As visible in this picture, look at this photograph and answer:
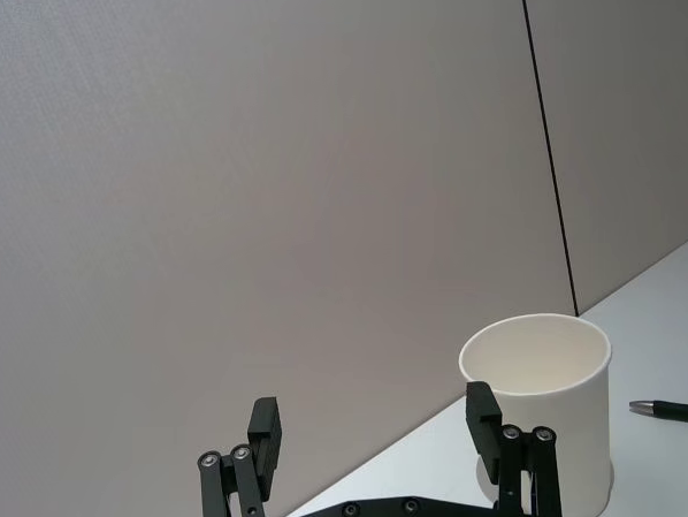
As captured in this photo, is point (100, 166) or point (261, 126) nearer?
point (100, 166)

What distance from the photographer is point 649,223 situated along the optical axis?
1.746 feet

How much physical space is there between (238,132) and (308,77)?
0.218ft

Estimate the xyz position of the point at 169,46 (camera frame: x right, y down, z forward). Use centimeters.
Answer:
(-10.8, -13.1, 28.0)

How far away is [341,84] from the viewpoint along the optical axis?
1.100 feet

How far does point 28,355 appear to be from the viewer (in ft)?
0.87

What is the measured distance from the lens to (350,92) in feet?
1.11

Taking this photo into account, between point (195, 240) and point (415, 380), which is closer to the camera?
point (195, 240)

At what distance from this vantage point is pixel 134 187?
280 mm

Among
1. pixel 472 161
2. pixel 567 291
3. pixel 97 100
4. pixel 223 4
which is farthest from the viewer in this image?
pixel 567 291

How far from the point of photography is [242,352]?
0.33 metres

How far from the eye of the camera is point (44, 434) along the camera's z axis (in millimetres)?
273

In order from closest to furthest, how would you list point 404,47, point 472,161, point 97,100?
point 97,100, point 404,47, point 472,161

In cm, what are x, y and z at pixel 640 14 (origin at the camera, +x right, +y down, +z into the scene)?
(31.9, -26.3, 47.4)

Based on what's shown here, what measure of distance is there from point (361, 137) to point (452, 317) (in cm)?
18.2

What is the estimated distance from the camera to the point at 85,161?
267 mm

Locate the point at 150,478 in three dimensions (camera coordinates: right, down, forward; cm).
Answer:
(-13.0, 14.7, 30.5)

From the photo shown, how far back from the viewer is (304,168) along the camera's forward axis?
33.0 centimetres

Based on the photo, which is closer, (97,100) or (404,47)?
(97,100)

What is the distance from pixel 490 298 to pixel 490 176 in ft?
0.38

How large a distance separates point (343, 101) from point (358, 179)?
0.191ft

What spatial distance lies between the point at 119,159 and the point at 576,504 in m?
0.34

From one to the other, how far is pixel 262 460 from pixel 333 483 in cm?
24.7
